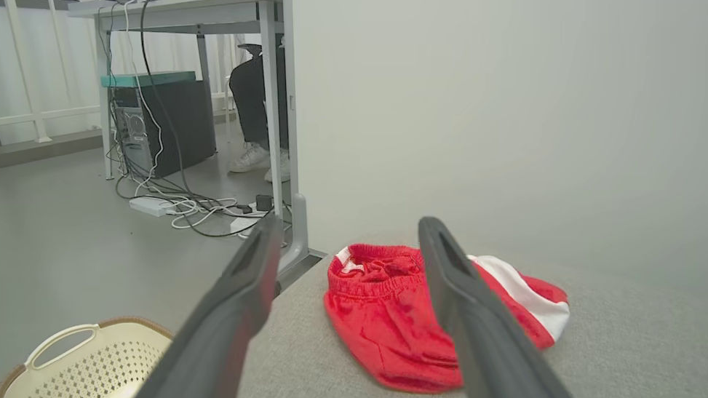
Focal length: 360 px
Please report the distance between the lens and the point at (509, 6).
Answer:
Looks like 61.8 cm.
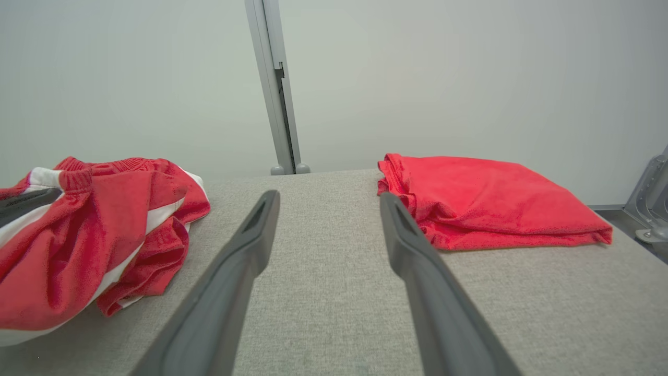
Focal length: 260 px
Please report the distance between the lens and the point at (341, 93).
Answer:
Looks like 59.2 cm.
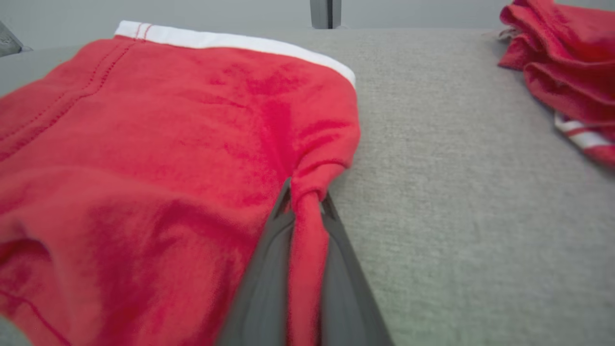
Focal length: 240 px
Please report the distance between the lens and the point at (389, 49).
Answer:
Looks like 19.5 cm.
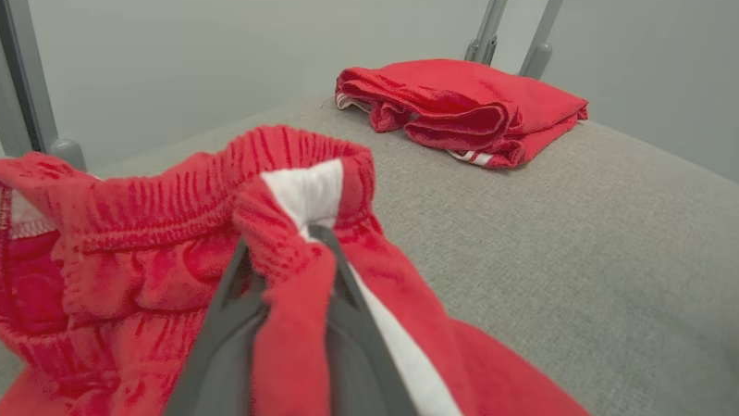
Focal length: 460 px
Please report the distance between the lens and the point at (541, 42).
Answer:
Looks like 107.5 cm.
